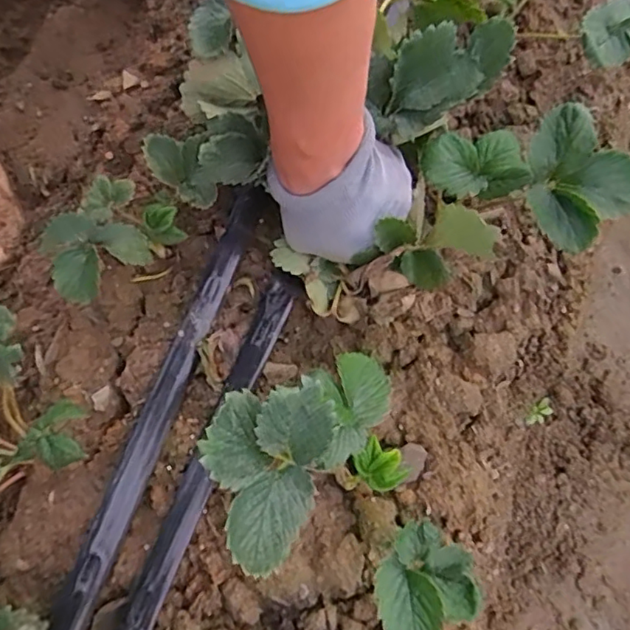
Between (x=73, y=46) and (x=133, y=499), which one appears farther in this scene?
(x=73, y=46)

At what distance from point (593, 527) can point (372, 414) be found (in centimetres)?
46.8

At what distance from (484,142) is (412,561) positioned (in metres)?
0.298

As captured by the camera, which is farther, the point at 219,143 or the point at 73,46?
the point at 73,46

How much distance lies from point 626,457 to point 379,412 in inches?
19.78

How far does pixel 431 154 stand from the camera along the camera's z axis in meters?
0.413

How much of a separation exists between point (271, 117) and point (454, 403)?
9.44 inches

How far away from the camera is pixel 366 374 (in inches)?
15.51

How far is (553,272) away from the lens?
47.2cm

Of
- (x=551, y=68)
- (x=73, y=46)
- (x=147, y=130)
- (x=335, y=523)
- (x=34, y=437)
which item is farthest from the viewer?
(x=73, y=46)

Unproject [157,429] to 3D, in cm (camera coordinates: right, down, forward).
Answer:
(-10.9, 8.0, 39.6)

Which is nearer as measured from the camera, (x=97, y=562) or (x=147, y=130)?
(x=97, y=562)

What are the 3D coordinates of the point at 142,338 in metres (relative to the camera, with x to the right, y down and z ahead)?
(-0.132, 0.018, 0.435)

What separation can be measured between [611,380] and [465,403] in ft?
1.454

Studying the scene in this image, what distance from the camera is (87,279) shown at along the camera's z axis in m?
0.407

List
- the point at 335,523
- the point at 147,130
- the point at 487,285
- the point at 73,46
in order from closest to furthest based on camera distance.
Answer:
the point at 335,523 → the point at 487,285 → the point at 147,130 → the point at 73,46

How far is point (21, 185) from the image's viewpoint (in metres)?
0.864

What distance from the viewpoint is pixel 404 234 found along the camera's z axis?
1.314 feet

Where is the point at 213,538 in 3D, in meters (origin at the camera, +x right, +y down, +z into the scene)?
(-0.069, 0.153, 0.390)

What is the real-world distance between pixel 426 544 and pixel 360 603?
90 mm

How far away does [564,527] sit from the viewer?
0.652 meters

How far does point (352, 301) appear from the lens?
16.69 inches

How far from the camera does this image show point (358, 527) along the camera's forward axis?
15.91 inches
